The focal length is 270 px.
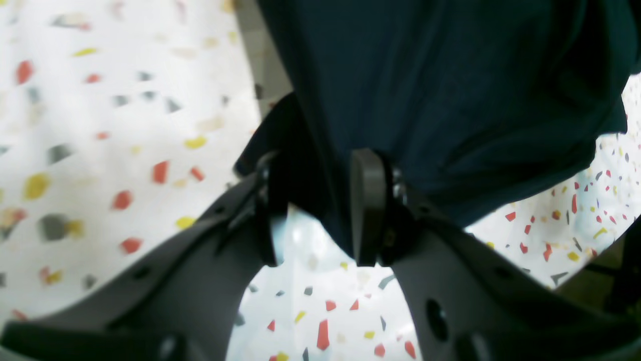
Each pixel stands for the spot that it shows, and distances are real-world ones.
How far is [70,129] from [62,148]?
11 mm

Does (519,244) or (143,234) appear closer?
(143,234)

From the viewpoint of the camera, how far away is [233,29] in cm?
17.5

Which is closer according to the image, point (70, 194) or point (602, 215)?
point (70, 194)

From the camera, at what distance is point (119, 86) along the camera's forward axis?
15.5 centimetres

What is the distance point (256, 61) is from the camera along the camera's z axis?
0.181 m

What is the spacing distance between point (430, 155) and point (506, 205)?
11.2 centimetres

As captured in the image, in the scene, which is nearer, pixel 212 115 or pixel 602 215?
pixel 212 115

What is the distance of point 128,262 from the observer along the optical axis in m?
0.156

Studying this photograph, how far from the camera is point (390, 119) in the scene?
0.652 feet

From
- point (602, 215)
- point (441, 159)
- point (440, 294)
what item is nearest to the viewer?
point (440, 294)

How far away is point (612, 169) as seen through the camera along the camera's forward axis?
1.055 ft

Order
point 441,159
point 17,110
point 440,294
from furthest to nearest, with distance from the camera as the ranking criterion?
point 441,159 > point 17,110 > point 440,294

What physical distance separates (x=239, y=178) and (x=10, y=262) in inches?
4.86

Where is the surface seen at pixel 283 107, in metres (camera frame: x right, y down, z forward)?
(-0.028, -0.050, 0.179)

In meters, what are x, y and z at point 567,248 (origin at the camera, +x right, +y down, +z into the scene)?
(0.264, 0.072, 0.294)

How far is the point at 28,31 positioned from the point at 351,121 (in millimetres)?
184

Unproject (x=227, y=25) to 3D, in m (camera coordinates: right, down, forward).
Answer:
(-0.063, -0.101, 0.173)

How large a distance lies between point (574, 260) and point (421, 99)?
10.44 inches

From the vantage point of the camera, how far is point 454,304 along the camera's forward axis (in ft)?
0.216

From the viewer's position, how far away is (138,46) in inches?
6.19

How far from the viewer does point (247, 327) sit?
17.8cm

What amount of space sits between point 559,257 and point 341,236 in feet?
0.858
